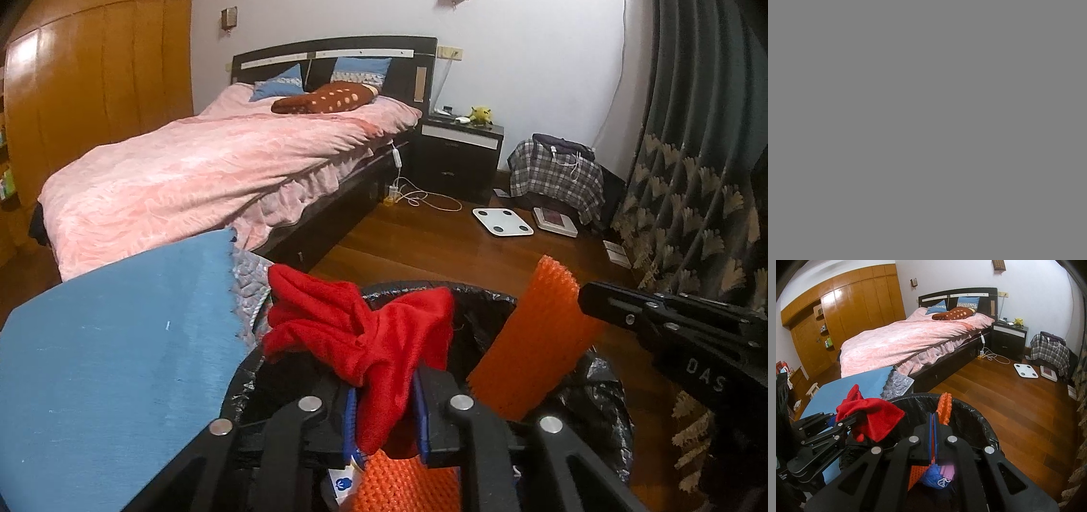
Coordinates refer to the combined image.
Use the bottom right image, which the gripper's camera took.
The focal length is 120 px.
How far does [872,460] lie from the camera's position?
5.6 centimetres

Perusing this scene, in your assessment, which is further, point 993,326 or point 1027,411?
point 993,326

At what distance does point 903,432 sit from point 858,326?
3238 millimetres

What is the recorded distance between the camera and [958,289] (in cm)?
156.3

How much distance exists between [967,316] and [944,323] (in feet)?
1.566

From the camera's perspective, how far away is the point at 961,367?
52.53 inches

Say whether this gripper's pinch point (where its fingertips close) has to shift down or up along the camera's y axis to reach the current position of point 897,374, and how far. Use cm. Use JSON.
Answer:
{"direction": "up", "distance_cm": 10.3}

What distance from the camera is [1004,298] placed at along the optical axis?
1.142 meters

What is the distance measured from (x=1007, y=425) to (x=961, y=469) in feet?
2.829

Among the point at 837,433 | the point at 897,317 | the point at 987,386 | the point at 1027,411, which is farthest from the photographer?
the point at 897,317

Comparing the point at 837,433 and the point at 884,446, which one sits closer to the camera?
the point at 837,433

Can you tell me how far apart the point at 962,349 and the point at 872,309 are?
283.5cm

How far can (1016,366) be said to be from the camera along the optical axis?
1191 mm

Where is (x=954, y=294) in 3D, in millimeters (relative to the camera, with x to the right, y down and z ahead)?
(413, -1718, 1671)

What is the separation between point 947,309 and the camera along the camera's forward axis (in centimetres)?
190.8

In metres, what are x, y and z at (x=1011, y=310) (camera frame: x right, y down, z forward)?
(1.170, -1.137, 1.189)

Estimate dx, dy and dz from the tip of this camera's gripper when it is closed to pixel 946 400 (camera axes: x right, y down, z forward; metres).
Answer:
(0.018, -0.019, 0.026)

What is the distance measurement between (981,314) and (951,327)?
2.862 ft

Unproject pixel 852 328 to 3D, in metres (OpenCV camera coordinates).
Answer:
(-2.042, -1.527, 2.288)

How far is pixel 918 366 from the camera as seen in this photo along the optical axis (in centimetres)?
94.2

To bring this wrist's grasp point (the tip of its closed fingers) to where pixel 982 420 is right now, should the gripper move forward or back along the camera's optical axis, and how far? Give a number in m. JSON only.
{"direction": "forward", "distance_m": 0.096}

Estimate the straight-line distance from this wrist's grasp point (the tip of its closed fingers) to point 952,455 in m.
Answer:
0.063

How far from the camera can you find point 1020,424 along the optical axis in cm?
66.9

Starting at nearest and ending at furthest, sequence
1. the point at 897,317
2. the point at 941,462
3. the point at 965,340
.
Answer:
1. the point at 941,462
2. the point at 965,340
3. the point at 897,317

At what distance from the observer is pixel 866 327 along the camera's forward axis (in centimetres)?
253.9

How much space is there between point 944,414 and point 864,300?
11.545ft
